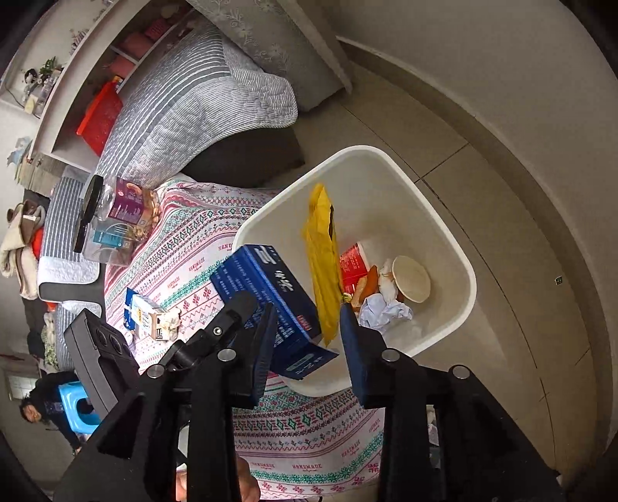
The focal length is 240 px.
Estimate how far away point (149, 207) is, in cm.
38.8
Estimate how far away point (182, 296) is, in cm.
33.4
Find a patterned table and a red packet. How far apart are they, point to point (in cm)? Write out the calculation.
Patterned table: at (185, 267), depth ≈ 34.0 cm
Red packet: at (352, 265), depth ≈ 43.1 cm
Gap in the image plane ≈ 27.4 cm
Depth gap = 43.1 - 34.0 = 9.1 cm
Total distance = √(gap in the image plane² + depth gap²) = √(27.4² + 9.1²) = 28.9 cm
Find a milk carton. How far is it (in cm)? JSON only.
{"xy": [149, 315], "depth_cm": 32.2}
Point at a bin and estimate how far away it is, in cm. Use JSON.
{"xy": [452, 324], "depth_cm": 17.6}
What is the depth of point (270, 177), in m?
0.60
